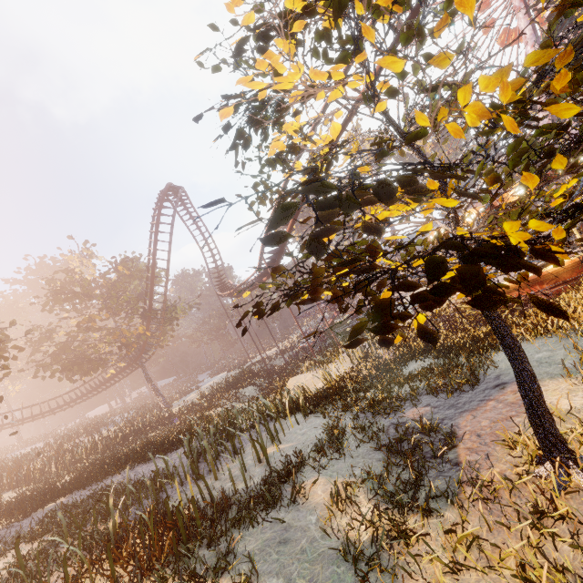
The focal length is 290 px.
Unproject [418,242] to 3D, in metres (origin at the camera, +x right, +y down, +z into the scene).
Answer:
(2.60, -1.00, 5.96)

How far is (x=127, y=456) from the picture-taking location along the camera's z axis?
14477 mm

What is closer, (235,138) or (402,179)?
(402,179)

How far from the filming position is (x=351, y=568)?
3.62 meters

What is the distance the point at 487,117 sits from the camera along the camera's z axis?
1.69m

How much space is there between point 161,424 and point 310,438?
21321 mm

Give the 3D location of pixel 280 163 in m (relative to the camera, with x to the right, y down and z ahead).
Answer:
(-0.17, -1.91, 4.34)

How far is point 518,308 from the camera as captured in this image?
13.4m

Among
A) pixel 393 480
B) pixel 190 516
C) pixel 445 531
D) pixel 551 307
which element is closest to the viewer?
pixel 551 307

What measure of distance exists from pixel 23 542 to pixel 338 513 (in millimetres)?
10421

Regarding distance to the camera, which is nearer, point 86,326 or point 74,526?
point 74,526

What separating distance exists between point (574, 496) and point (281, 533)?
4.00 meters

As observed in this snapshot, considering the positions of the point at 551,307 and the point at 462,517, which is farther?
the point at 462,517

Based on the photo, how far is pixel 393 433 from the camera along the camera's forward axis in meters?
6.50

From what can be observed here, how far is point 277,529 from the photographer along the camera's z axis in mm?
4789

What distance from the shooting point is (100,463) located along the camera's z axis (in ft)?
51.0

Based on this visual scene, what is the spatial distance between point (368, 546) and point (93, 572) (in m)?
5.00

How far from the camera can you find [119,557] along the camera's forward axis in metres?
5.28

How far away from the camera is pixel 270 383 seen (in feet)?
86.7

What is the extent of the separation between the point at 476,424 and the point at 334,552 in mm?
3491

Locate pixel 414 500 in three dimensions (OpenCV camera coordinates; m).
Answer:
(1.74, 2.96, 4.13)

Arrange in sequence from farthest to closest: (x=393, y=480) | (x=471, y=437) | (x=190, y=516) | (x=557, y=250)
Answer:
(x=190, y=516), (x=471, y=437), (x=393, y=480), (x=557, y=250)

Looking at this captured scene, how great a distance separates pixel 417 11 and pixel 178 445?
2203 centimetres
